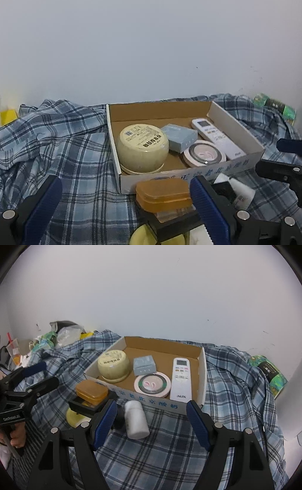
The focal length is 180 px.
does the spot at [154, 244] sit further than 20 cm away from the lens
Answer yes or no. No
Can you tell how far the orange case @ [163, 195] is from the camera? It's 16.6 cm away.
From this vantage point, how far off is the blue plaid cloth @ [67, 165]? It's 24.3 cm away.
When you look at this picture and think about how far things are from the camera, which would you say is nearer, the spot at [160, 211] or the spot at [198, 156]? The spot at [160, 211], it seems.
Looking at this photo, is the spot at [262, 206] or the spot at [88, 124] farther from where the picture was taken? The spot at [88, 124] is deeper.
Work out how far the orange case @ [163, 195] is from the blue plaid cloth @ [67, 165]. 15.6 cm
